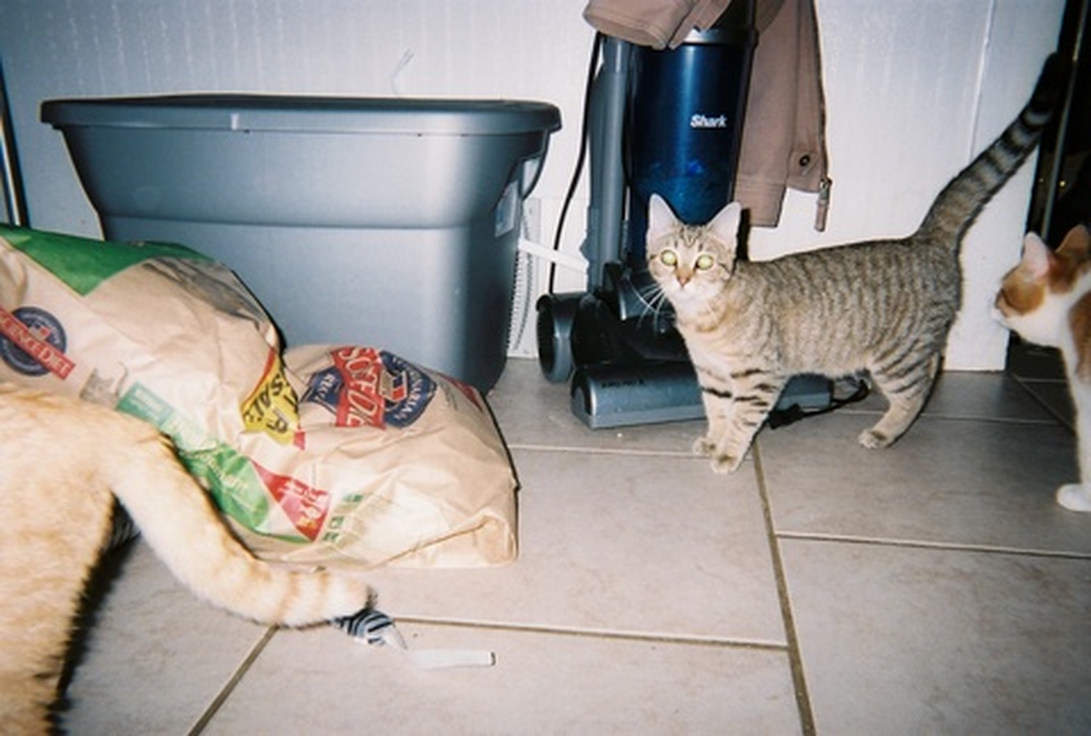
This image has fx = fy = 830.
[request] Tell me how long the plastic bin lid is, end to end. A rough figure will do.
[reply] 53 centimetres.
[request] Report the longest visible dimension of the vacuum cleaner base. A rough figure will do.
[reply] 32 centimetres.
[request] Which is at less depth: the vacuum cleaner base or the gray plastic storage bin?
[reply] The gray plastic storage bin.
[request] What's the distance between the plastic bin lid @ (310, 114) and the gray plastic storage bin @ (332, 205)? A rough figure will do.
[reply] 9 centimetres.
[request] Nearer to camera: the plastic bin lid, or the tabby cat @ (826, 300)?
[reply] The plastic bin lid.
